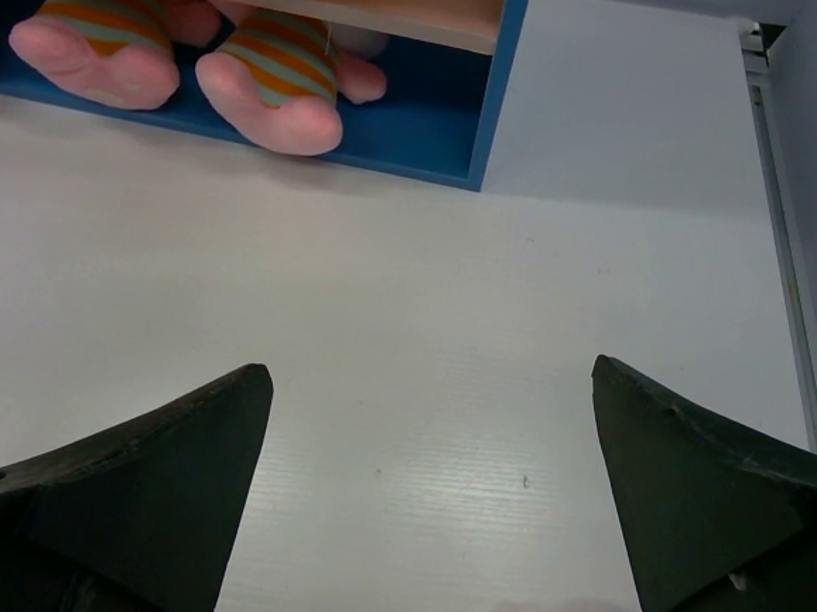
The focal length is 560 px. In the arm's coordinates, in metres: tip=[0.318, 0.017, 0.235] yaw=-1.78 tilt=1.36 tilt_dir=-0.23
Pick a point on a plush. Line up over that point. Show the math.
Plush: pixel (99, 36)
Where the gripper would land: (410, 494)
Error right in the image ≈ -0.212 m
Error up in the image ≈ 0.268 m
Image right, in the arm's axes = (cos(yaw), sin(yaw)) = (cos(-1.78), sin(-1.78)) = (-0.208, -0.978)
Image up, in the arm's axes = (-sin(yaw), cos(yaw)) = (0.978, -0.208)
Move = error right · image right + error up · image up = -0.212 · (-0.208, -0.978) + 0.268 · (0.978, -0.208) = (0.306, 0.152) m
Goal = tip + move = (0.318, 0.017) + (0.306, 0.152) = (0.624, 0.169) m
Distance to move = √(0.306² + 0.152²) = 0.342 m
Lined up before the move (within 0.02 m)? 0.342 ≥ 0.02, so no
